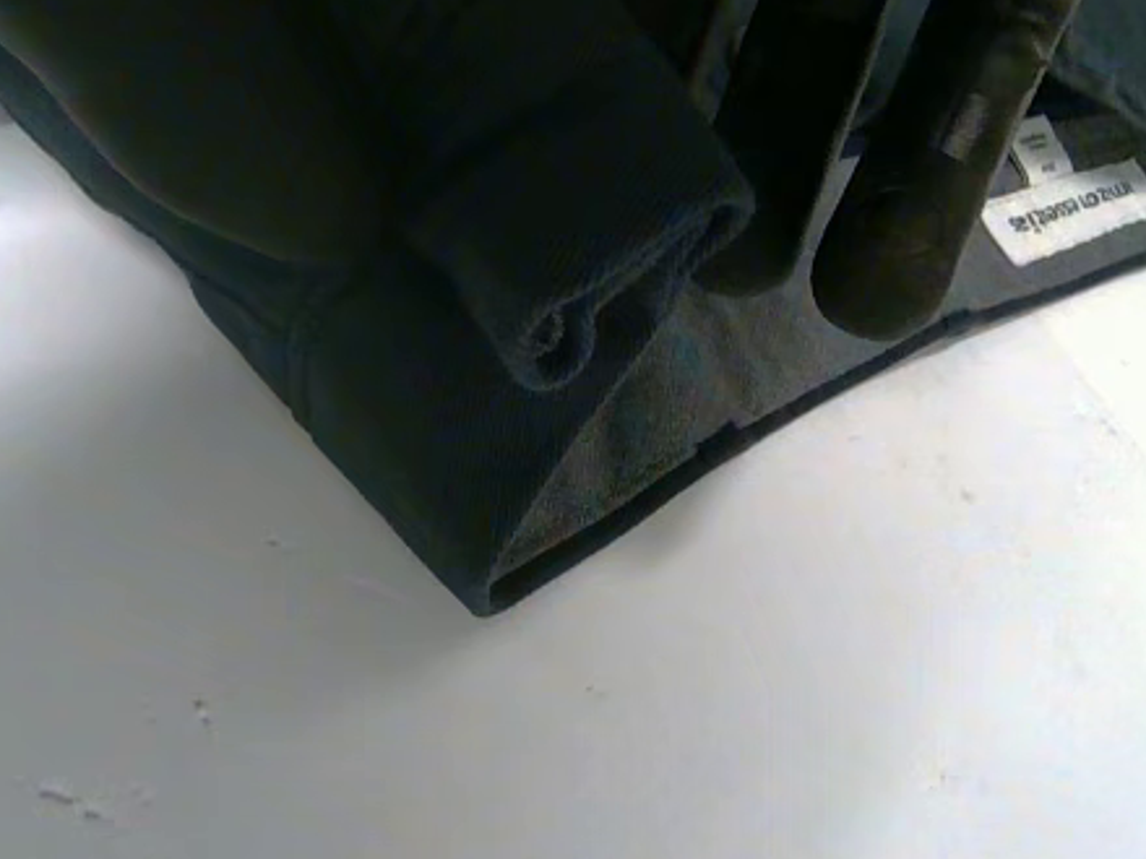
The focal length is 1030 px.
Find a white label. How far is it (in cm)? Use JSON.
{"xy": [1074, 212], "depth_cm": 25.1}
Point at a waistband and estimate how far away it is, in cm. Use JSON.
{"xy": [777, 376], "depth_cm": 18.7}
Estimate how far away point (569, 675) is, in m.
0.150
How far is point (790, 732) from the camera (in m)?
0.159
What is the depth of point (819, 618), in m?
0.169
